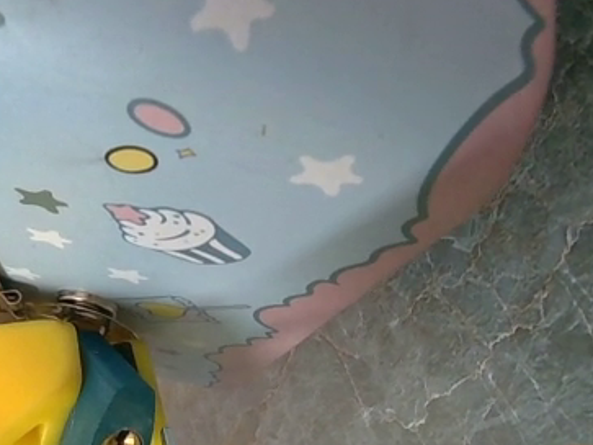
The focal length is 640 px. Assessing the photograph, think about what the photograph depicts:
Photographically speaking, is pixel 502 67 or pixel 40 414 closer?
pixel 502 67

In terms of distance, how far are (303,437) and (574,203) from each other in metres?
0.161

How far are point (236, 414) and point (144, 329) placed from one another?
0.733ft

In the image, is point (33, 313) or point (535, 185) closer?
point (33, 313)

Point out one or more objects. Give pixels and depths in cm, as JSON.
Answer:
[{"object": "padlock", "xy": [107, 432], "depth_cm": 10.4}]

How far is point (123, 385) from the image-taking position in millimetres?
104

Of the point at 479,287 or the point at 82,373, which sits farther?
the point at 479,287

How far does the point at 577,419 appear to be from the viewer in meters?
0.147

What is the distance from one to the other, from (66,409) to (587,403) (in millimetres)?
110

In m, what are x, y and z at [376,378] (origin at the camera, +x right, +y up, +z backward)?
(0.026, -0.052, -0.214)

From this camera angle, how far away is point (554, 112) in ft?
0.488

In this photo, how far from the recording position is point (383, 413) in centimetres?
21.2

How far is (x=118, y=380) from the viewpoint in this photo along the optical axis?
0.344 ft

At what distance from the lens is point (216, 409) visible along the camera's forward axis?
35.4 cm

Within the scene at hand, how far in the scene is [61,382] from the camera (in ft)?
0.342

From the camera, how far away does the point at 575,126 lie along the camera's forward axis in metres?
0.144

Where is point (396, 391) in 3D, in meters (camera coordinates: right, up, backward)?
(0.031, -0.054, -0.205)

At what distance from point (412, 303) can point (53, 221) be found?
132 millimetres
